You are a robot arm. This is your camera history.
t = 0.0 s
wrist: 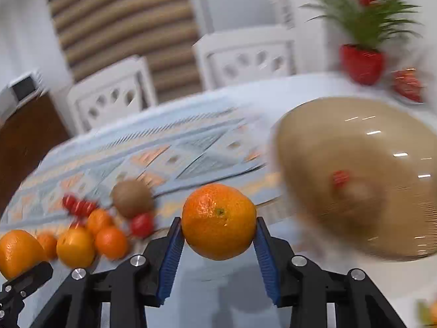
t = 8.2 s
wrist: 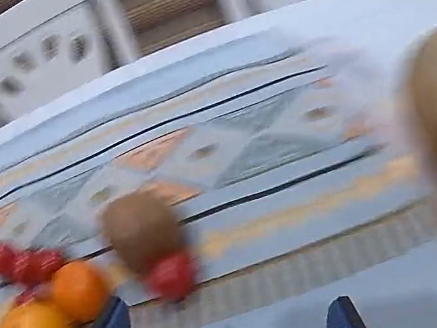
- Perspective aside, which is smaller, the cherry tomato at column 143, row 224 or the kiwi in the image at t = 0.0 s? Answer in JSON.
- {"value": "cherry tomato"}
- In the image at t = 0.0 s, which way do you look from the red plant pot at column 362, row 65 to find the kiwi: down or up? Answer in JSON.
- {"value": "down"}
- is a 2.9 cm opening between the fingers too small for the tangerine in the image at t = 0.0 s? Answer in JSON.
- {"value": true}
